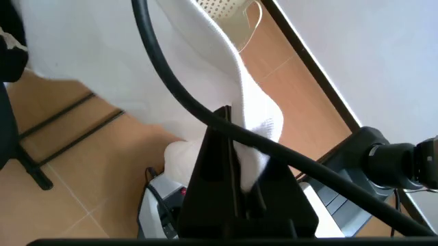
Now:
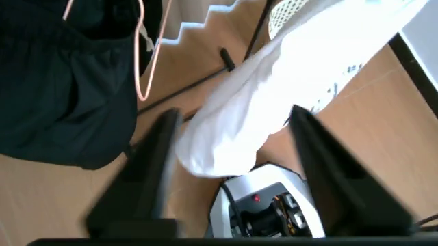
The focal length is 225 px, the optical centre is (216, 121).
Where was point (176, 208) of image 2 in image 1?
[103, 220]
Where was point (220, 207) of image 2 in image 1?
[148, 208]
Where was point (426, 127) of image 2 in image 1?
[320, 103]
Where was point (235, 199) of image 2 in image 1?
[163, 197]
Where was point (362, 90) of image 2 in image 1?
[269, 77]
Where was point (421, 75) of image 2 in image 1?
[311, 60]
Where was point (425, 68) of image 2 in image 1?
[312, 54]
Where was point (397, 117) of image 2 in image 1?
[298, 97]
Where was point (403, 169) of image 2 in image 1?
[308, 141]
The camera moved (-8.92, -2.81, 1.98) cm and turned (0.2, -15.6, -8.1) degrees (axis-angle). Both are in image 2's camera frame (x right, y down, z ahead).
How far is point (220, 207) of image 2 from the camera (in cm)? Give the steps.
Same point in image 1: (148, 208)
Lens distortion: small
With the camera's turn undone = (148, 208) rotated by (-0.2, 15.6, 8.1) degrees = (200, 199)
Disparity in x = 200 - 220 = -20 px
Pixels from centre = 200 - 216 = -16 px
Depth = (focal length * move right - pixels from centre * move ahead) / disparity = (225 * (-8.92) - (-16) * 1.98) / (-20) = (-2007 - (-31.68)) / (-20) = -1975.32 / (-20) = 98.8 cm
